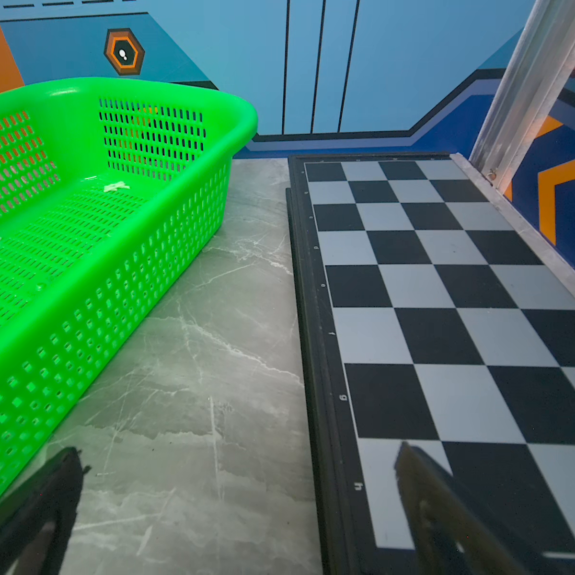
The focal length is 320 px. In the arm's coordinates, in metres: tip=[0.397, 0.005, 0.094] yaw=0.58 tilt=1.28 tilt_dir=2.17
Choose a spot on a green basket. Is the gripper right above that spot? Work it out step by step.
Green basket: pixel (38, 349)
Spot straight below the gripper: (250, 535)
Error right in the picture ≈ -0.095 m
Error up in the picture ≈ 0.052 m
Picture right, in the arm's axes = (cos(yaw), sin(yaw)) = (cos(0.58), sin(0.58)) = (0.836, 0.548)
Picture up, in the arm's axes = (-sin(yaw), cos(yaw)) = (-0.548, 0.836)
Move = error right × picture right + error up × picture up = -0.095 × (0.836, 0.548) + 0.052 × (-0.548, 0.836) = (-0.108, -0.009) m
Target = tip + move = (0.397, 0.005) + (-0.108, -0.009) = (0.289, -0.004) m
Distance to move = √((-0.108)² + (-0.009)²) = 0.108 m
Lined up (within 0.02 m)? 0.108 ≥ 0.02, so no
